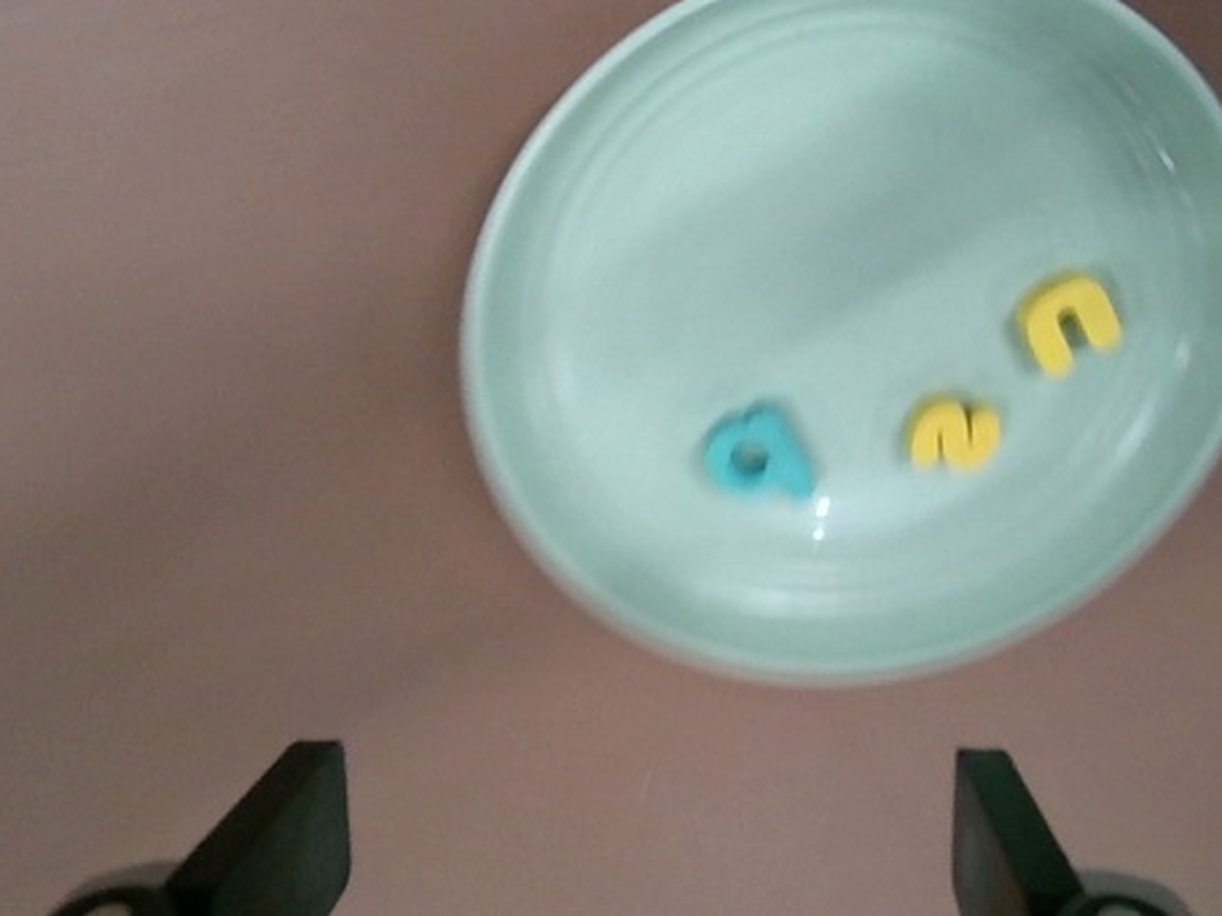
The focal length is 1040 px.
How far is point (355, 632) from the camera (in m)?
0.323
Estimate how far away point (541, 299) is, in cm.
26.3
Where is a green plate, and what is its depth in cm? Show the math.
Position in the image: (750, 200)
Edge pixels: (541, 561), (1188, 63)
Apparent span = √((1188 - 541)² + (561 - 63)²) = 816 px
Real span ≈ 20.0 cm
Distance = focal length × real span / apparent span = 1040 × 20.0 / 816 = 25.5 cm
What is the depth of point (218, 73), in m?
0.242
